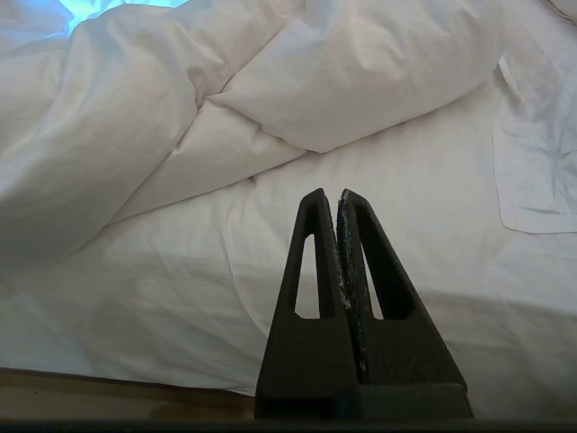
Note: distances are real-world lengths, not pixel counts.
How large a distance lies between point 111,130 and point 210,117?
0.335ft

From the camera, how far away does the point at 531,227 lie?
1.265 ft

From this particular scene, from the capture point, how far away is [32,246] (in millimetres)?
375

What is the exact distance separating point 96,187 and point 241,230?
142 millimetres

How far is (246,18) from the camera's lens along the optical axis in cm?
43.6

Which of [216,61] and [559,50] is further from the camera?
[559,50]

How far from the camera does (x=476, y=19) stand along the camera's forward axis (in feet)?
1.498

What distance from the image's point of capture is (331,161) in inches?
18.44

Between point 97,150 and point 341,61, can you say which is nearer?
point 97,150

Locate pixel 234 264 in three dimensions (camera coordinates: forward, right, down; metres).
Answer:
(0.402, -0.055, 0.049)

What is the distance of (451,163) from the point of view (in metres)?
0.453

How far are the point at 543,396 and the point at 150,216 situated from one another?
1.530 feet

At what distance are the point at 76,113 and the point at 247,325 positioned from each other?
258 mm

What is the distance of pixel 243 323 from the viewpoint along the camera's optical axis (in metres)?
0.421

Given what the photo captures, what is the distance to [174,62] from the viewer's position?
0.393 metres

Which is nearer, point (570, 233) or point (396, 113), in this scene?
point (570, 233)

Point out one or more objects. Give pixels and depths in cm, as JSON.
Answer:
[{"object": "duvet", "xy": [73, 138], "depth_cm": 33.3}]

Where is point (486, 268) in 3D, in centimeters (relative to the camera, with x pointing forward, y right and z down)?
(36.9, 19.3, 5.1)
